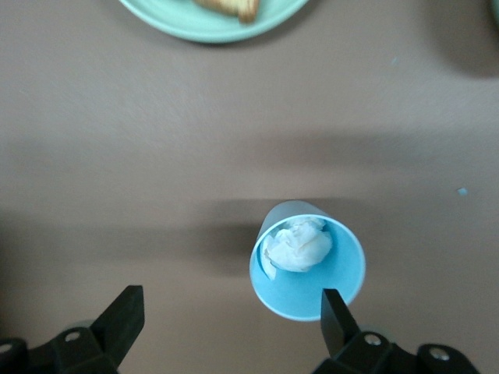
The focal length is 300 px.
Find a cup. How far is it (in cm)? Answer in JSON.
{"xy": [299, 290], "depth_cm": 24.8}
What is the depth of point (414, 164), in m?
0.27
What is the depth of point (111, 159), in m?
0.27
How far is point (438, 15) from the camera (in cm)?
24.4
